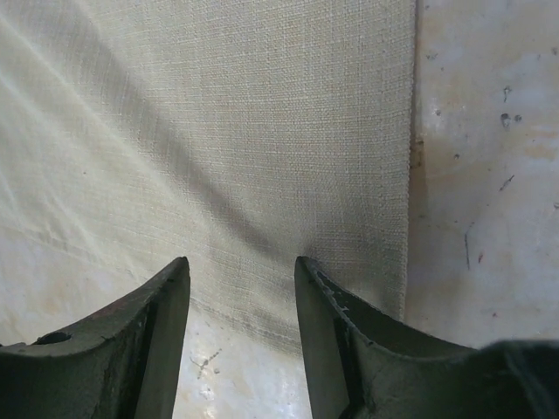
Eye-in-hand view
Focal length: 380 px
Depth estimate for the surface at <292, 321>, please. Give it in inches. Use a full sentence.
Looking through the camera, the surface at <292, 321> is about 6.4 inches away.
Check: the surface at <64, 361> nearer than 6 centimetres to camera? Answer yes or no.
yes
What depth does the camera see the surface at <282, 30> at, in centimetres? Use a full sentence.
The camera sees the surface at <282, 30> at a depth of 13.5 centimetres.
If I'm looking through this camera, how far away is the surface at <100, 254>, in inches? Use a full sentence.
The distance between the lens and the surface at <100, 254> is 9.0 inches.
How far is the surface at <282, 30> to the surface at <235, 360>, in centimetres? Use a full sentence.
The distance from the surface at <282, 30> to the surface at <235, 360> is 15.0 centimetres.
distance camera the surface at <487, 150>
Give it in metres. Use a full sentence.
The range from the camera to the surface at <487, 150> is 0.112 metres.
